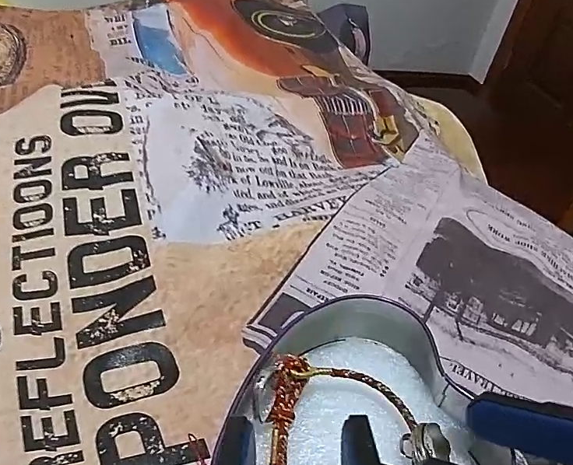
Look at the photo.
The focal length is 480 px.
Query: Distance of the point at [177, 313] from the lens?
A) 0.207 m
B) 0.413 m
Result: A
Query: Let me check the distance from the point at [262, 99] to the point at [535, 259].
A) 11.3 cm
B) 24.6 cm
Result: B
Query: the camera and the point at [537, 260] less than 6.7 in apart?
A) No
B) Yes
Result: A
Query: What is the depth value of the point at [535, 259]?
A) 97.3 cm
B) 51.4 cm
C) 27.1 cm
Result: C
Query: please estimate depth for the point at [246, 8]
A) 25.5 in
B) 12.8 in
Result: A
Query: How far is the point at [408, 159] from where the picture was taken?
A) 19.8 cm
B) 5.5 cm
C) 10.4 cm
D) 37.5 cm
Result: D
